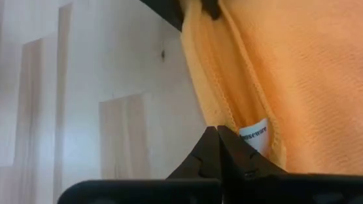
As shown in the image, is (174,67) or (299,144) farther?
(174,67)

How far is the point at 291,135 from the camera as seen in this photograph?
110 millimetres

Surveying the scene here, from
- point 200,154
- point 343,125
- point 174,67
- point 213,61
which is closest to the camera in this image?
point 200,154

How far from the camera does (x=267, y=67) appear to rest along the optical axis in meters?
0.122

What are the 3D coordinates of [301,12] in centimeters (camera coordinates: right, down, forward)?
(7.2, -5.4, 12.2)

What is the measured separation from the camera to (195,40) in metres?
0.133

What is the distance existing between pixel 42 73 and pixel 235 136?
188 mm

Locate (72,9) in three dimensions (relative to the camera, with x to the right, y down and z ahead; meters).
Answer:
(-0.102, -0.087, 0.202)

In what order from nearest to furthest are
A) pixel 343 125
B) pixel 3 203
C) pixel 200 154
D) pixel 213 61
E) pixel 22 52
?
pixel 200 154, pixel 343 125, pixel 213 61, pixel 3 203, pixel 22 52

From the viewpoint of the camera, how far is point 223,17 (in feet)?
0.451

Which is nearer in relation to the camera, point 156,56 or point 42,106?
point 156,56

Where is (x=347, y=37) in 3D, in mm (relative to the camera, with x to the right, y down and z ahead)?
(91, -35, 110)

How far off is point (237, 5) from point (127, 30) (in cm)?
9.0

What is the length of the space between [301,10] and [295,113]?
0.063 meters

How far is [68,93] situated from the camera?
182 millimetres

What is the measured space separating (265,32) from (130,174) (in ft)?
0.421

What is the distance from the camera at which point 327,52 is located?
113 millimetres

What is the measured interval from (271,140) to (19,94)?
21.7 centimetres

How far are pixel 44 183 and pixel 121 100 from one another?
8.9cm

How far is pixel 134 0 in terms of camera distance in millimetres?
178

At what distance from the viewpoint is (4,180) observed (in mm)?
186

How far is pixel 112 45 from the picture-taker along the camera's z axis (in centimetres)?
17.6

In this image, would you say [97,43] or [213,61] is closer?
[213,61]
